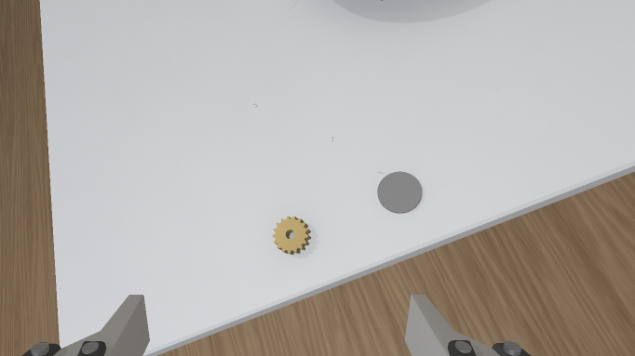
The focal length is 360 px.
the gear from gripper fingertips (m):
0.082
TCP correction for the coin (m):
right: 0.071 and up: 0.023
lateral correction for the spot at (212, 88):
left
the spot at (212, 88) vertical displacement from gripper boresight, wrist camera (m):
up: 0.075
